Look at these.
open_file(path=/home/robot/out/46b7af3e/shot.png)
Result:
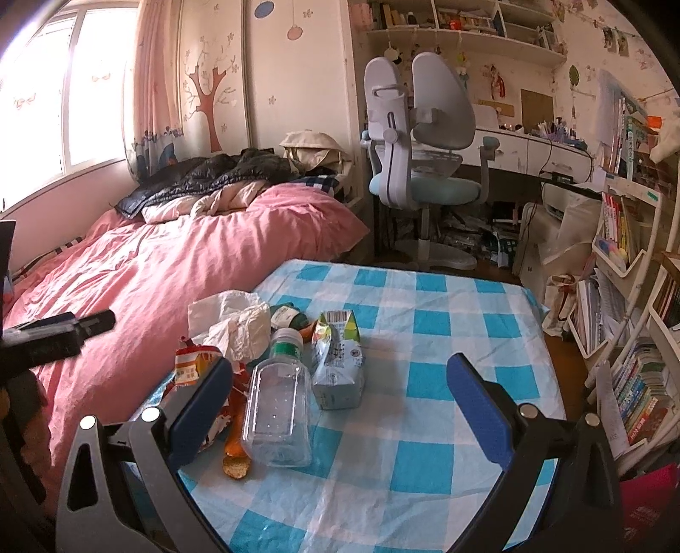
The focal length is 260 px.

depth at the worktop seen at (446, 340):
33.3 cm
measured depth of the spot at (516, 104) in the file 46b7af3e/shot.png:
108.6 cm
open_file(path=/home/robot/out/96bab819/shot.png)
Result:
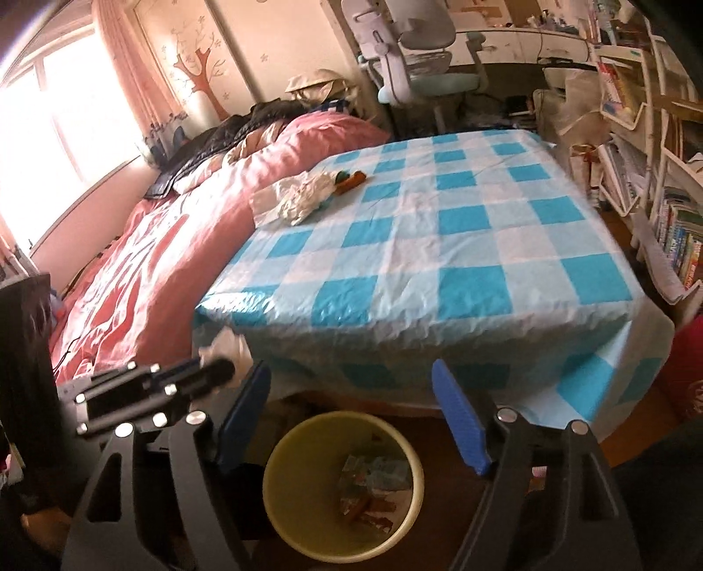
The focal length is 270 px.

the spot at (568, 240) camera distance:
18.9 cm
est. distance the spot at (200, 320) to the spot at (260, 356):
9.9 cm
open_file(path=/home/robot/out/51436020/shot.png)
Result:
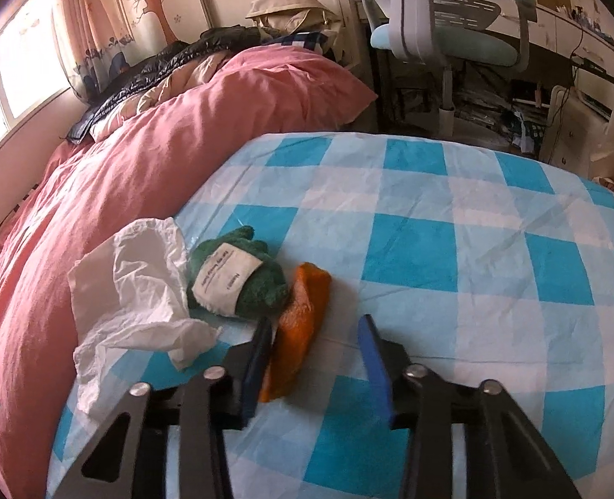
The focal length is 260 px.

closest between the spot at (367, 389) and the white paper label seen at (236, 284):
the spot at (367, 389)
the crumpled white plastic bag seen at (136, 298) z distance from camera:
14.9 cm
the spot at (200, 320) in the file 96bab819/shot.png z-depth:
33.1 cm
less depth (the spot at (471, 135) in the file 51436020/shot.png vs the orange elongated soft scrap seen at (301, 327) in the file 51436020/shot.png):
the orange elongated soft scrap seen at (301, 327) in the file 51436020/shot.png
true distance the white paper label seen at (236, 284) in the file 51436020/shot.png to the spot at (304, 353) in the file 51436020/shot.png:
4.9 cm
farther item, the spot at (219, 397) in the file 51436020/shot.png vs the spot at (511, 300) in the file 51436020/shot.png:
the spot at (511, 300) in the file 51436020/shot.png
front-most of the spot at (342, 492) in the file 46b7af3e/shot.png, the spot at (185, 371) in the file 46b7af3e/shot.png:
the spot at (342, 492) in the file 46b7af3e/shot.png
